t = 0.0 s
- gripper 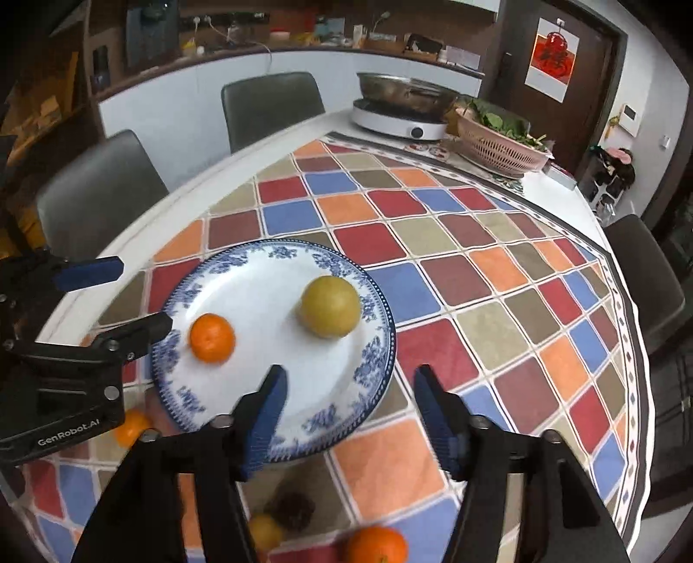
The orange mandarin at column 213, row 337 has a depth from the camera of 186 millimetres.
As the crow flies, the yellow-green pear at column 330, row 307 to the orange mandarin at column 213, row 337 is 95 millimetres.
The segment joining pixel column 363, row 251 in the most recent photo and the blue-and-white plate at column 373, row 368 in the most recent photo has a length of 144 millimetres.
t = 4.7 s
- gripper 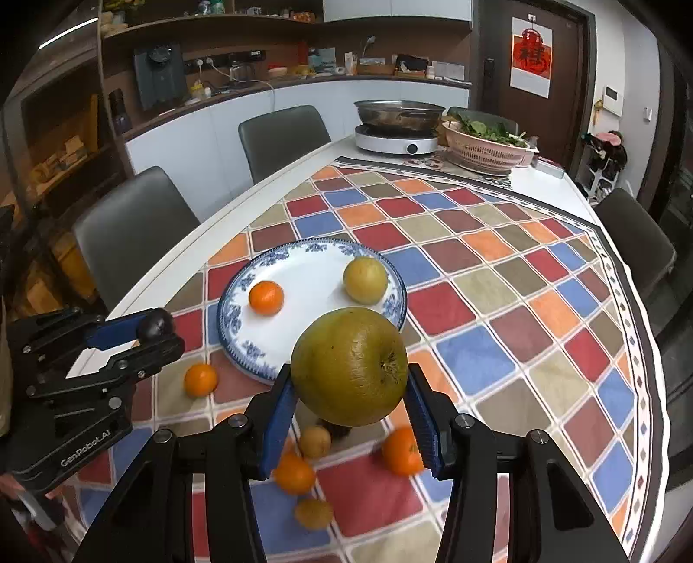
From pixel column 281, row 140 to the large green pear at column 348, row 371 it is 911 millimetres.
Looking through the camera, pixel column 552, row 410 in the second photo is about 196 millimetres away.
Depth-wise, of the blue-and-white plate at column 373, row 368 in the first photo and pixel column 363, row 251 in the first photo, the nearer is the blue-and-white plate at column 373, row 368 in the first photo.
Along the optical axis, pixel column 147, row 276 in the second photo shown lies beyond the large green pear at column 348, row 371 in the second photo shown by 276 millimetres.
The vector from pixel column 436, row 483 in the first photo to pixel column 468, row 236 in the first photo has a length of 300 millimetres.
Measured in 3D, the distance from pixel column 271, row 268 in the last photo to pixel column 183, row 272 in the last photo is 164 millimetres.
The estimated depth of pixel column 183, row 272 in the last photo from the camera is 364 millimetres.
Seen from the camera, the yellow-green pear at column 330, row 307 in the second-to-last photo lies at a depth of 189 millimetres.
